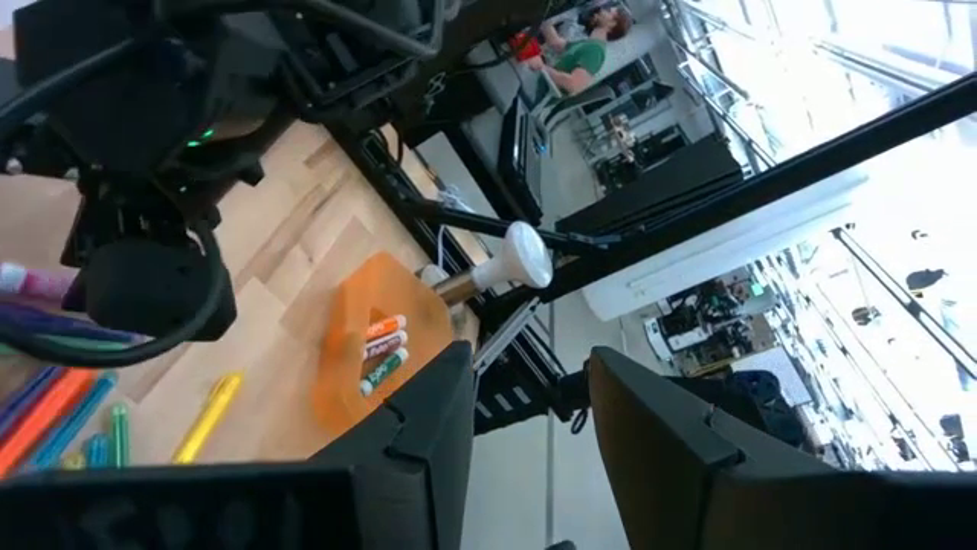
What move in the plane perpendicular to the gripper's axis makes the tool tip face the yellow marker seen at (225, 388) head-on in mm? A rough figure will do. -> Move the gripper 211 millimetres left and 145 millimetres down.
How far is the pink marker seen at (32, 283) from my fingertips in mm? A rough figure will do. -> It measures 338 millimetres.
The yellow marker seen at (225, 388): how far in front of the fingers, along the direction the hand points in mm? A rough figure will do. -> 221 millimetres in the pointing direction.
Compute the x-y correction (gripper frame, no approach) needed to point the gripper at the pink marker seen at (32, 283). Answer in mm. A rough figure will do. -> The in-plane displacement from the gripper axis to the pink marker seen at (32, 283) amounts to 285 millimetres left and 45 millimetres down.
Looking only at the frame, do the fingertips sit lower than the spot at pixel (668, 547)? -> No.
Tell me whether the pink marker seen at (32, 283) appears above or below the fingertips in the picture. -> The pink marker seen at (32, 283) appears above the fingertips in the picture.
